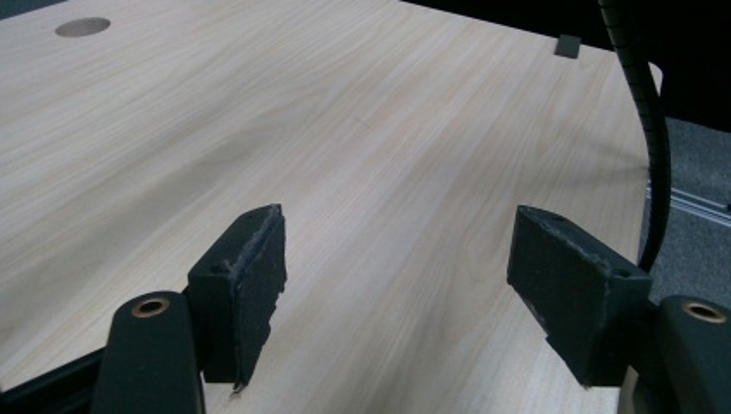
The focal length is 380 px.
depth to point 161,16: 40 centimeters
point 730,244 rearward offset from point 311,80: 69 centimeters
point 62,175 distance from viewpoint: 23 centimeters
